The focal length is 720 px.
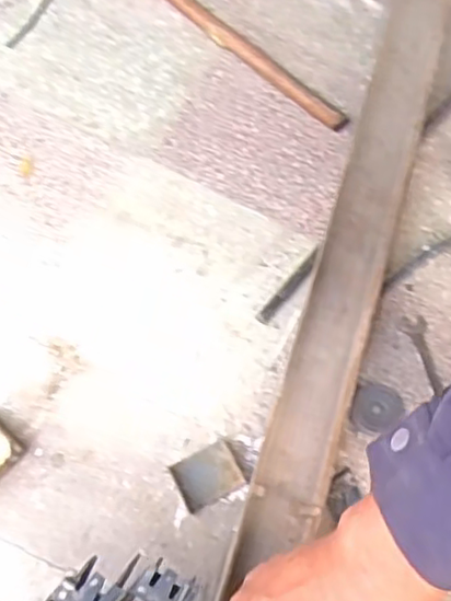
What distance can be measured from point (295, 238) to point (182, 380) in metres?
0.338

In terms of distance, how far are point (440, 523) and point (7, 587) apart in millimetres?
962

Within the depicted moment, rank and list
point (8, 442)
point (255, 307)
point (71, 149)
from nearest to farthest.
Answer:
1. point (8, 442)
2. point (255, 307)
3. point (71, 149)

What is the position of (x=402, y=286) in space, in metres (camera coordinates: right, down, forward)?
(0.322, -0.026, 1.293)

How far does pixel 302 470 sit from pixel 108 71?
2.872ft

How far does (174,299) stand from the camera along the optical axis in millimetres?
1286

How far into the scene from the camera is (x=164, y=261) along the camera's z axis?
131.2 cm

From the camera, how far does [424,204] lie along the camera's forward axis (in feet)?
4.431

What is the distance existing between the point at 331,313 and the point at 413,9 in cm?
71.6

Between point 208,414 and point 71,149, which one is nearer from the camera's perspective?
point 208,414

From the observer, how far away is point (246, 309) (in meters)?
1.268

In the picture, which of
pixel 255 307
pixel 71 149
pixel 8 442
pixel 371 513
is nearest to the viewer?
pixel 371 513

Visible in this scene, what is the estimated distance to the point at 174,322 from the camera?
1.271 m

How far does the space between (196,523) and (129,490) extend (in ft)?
0.395

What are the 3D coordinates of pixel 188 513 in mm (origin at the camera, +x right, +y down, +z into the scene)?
(-58, 344, 1152)

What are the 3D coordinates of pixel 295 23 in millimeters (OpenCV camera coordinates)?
(146, -574, 1518)

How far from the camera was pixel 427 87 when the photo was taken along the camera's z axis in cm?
139.4

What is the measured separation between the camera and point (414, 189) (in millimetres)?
1354

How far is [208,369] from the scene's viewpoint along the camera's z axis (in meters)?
1.243

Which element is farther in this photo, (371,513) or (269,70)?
(269,70)

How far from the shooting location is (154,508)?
115.2 cm

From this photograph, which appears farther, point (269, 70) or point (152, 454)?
point (269, 70)

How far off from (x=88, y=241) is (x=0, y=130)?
299 millimetres
